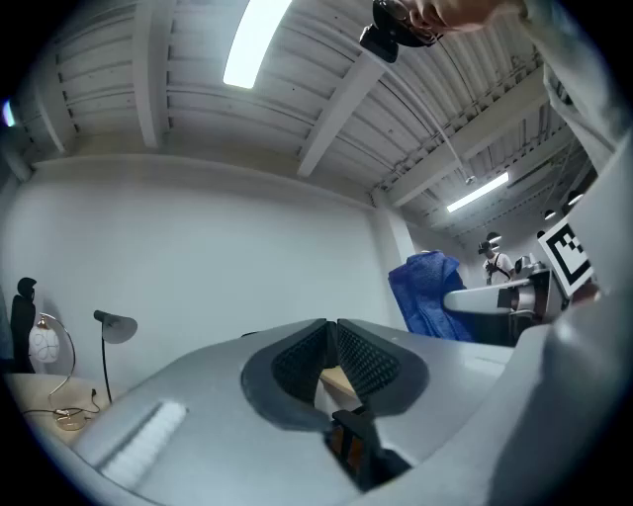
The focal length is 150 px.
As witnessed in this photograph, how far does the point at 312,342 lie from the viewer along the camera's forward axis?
0.087 metres

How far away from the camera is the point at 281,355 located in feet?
0.206

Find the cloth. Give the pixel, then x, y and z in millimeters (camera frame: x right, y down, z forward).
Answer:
(425, 296), at (131, 54, 155)

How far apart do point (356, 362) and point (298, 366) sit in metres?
0.038

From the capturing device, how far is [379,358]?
64 millimetres

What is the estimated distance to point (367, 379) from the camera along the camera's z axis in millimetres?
70

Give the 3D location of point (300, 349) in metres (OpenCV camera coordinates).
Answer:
(-0.010, 0.055, 0.076)

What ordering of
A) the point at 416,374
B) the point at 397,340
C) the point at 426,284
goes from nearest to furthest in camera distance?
1. the point at 416,374
2. the point at 397,340
3. the point at 426,284

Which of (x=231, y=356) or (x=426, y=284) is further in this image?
(x=426, y=284)

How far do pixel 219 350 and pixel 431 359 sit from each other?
100mm

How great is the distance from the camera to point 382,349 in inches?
2.49

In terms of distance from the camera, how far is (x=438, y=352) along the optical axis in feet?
0.172

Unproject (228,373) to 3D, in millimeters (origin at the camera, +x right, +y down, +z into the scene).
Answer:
(-36, 49, 45)

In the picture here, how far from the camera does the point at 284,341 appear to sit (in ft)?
0.240

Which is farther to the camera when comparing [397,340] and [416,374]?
[397,340]

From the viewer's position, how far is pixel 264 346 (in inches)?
2.62

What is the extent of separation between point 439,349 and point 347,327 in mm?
57

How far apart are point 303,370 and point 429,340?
0.247 feet
